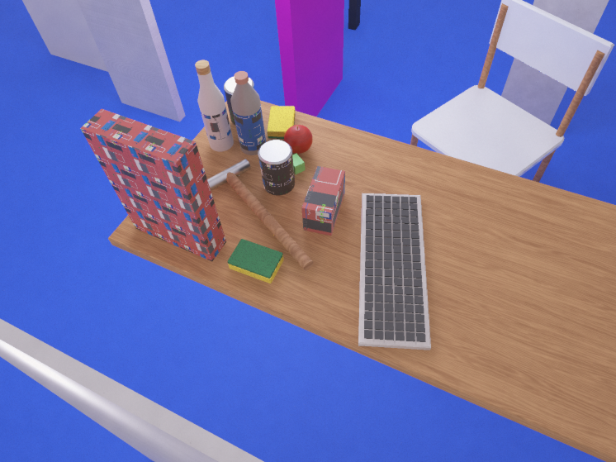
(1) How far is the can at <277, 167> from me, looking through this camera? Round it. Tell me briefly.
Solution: Looks like 104 cm.
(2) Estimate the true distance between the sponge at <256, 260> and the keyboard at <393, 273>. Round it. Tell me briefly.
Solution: ~28 cm
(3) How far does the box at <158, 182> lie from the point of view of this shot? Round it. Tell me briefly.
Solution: About 86 cm from the camera.
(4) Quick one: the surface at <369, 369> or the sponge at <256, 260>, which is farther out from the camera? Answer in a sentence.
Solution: The farther one is the surface at <369, 369>.
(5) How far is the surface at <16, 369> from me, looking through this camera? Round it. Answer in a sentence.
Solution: The camera is 189 cm from the surface at <16, 369>.
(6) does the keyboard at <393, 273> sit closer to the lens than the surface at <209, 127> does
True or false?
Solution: True.
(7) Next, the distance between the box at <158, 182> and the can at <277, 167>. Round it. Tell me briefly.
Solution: Roughly 27 cm.
